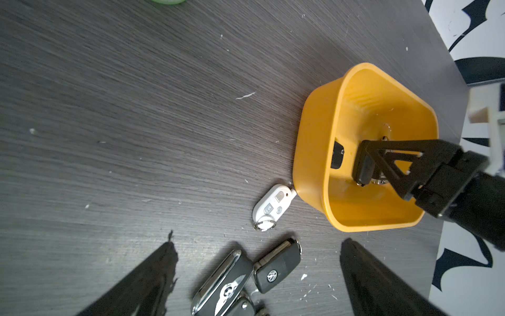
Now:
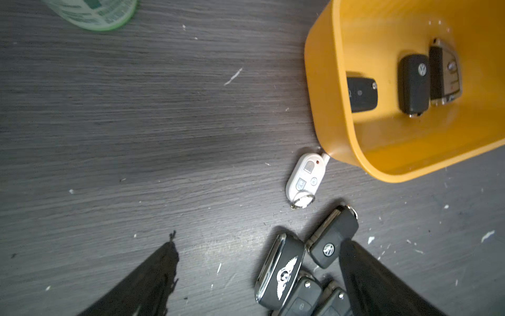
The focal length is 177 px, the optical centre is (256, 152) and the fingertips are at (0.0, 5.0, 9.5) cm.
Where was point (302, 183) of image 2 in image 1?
[270, 209]
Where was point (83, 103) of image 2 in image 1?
[95, 49]
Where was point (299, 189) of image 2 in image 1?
[266, 212]
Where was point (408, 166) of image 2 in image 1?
[348, 221]
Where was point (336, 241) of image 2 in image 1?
[280, 270]
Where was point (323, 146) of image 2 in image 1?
[295, 183]
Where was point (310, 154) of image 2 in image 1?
[283, 185]
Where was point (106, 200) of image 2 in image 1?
[70, 156]
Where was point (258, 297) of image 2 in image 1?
[195, 309]
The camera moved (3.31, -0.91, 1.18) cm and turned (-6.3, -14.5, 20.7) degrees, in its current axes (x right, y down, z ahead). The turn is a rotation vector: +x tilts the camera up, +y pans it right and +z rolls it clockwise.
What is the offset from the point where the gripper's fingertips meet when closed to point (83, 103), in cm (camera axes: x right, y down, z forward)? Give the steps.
Same point in image 1: (95, 49)
Lens distortion: small
With the camera's turn undone = (95, 49) rotated by (6.3, 14.5, -20.7) degrees = (133, 93)
Parallax in x = 133 - 83 = 50 px
Pixels from centre = 133 - 256 = -123 px
Depth = (focal length * move right - pixels from centre * move ahead) / parallax = (177 * 3.31 - (-123) * 1.18) / 50 = (585.87 - (-145.14)) / 50 = 731.01 / 50 = 14.6 cm
Right of the camera ~ -14.4 cm
Down from the camera ~ -3.9 cm
Offset = (right, down, depth) - fingertips = (-14.4, -3.9, 14.6) - (0.0, 5.0, 9.5) = (-14.4, -8.9, 5.1) cm
Between the fingers? no
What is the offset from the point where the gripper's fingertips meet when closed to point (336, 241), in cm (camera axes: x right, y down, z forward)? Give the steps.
Same point in image 1: (280, 270)
Lens distortion: small, but non-square pixels can throw off triangulation
Estimated depth ~ 18.6 cm
Right of the camera ~ 8.5 cm
Down from the camera ~ 8.8 cm
Offset = (right, down, depth) - fingertips = (8.5, 8.8, 18.6) - (0.0, 5.0, 9.5) = (8.5, 3.8, 9.1) cm
Between the fingers? no
